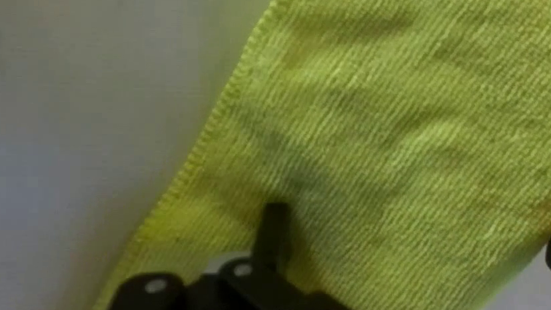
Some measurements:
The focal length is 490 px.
The depth of the spot at pixel (x=146, y=194) is 17 cm.
The image puts the spot at pixel (x=45, y=87) at a depth of 16 cm.
Measured from the camera, the spot at pixel (x=290, y=109) is 14 cm away.
Of the two, the spot at pixel (x=374, y=27) and the spot at pixel (x=176, y=143), the farther is the spot at pixel (x=176, y=143).
Straight-line distance, the spot at pixel (x=45, y=87) to the spot at pixel (x=146, y=194): 4 cm.
In camera coordinates, the spot at pixel (x=417, y=235) has a depth of 14 cm.
The spot at pixel (x=544, y=150) has a depth from the camera of 13 cm.
